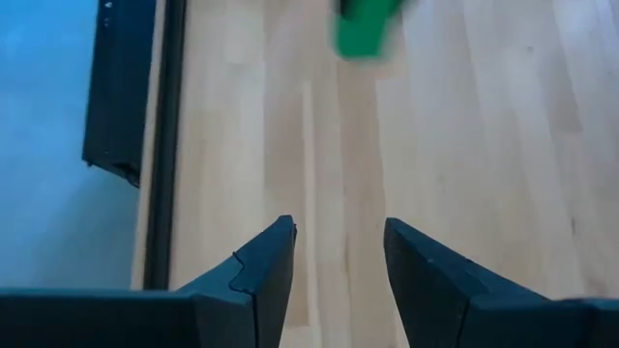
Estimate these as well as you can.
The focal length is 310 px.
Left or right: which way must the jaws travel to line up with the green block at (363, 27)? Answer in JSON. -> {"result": "right"}
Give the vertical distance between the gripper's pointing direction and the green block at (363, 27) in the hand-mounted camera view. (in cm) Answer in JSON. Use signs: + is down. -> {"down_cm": -7.6}
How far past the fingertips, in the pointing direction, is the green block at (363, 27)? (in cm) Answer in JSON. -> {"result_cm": 10.5}
